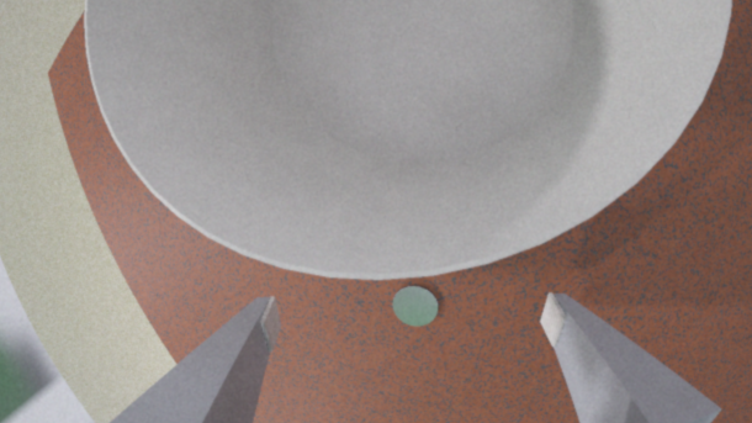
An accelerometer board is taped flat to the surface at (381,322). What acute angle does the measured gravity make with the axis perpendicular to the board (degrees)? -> 0 deg
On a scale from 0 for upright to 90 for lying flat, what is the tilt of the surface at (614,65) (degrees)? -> 4 deg
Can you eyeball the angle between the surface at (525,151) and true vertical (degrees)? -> 7 deg
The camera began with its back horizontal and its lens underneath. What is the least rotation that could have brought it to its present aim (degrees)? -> 22 deg
